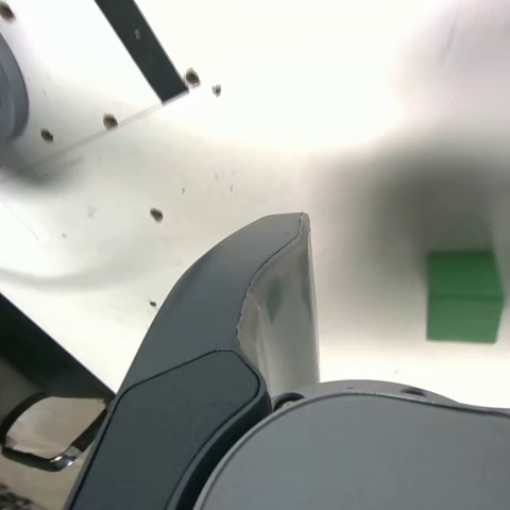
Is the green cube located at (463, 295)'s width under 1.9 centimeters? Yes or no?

No

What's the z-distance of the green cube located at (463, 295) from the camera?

236 millimeters

